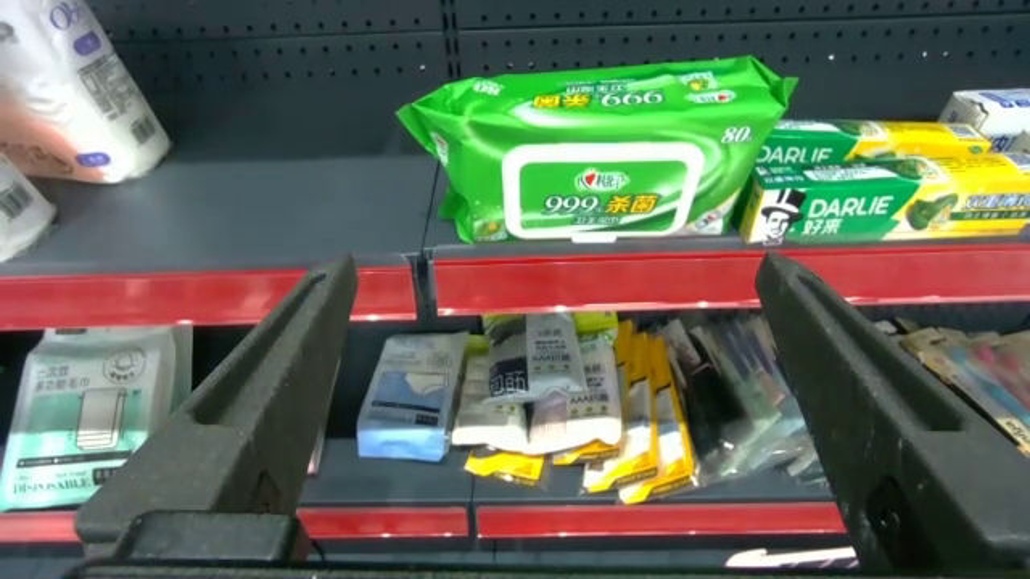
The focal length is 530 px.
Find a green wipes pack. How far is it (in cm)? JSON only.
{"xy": [591, 155], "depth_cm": 31.4}
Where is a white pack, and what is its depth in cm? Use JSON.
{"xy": [81, 127], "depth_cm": 42.0}
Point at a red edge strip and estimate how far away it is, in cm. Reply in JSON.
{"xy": [205, 298], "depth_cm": 38.1}
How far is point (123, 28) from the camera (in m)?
0.54
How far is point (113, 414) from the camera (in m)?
0.67
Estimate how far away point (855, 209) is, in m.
0.38
